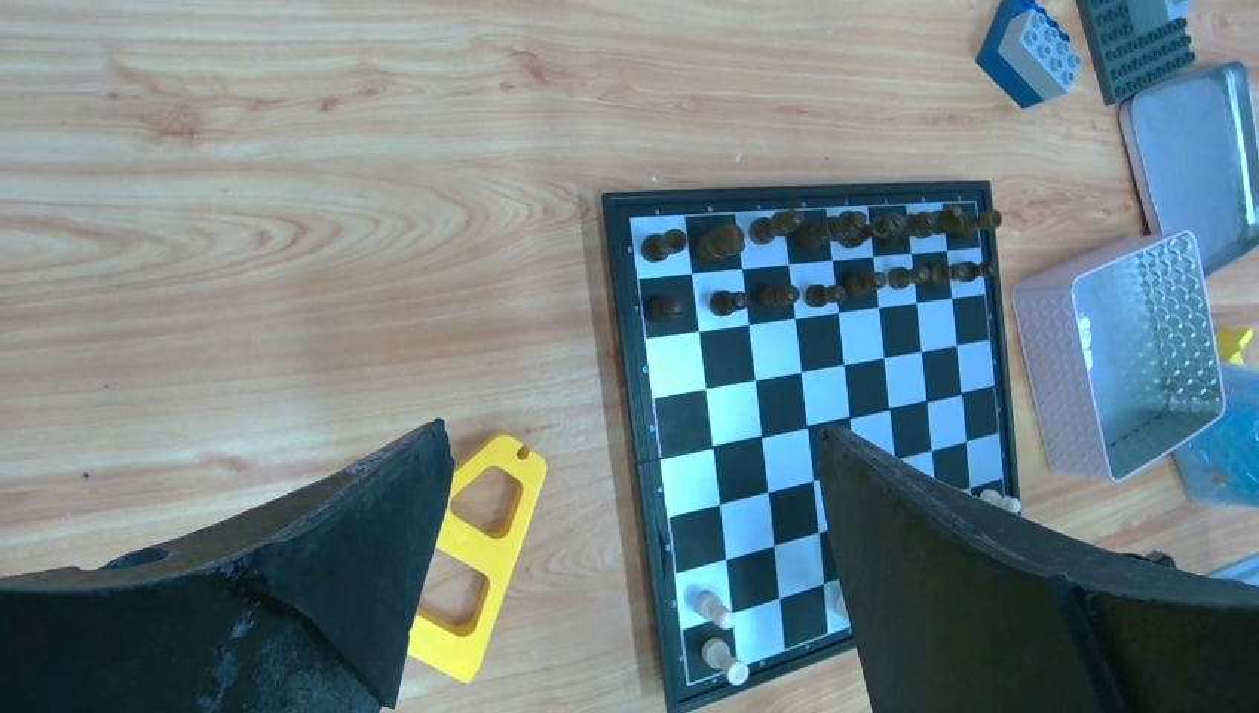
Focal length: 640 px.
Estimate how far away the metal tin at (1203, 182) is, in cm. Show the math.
Actual span ≈ 18.9 cm
Edges: (1178, 79), (1224, 263)
Span in pixels = √((1224 - 1178)² + (263 - 79)²) = 190 px
Depth = focal length · actual span / span in pixels = 640 · 18.9 / 190 = 63.7 cm
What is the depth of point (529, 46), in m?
0.374
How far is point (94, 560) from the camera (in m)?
0.296
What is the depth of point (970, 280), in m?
0.473
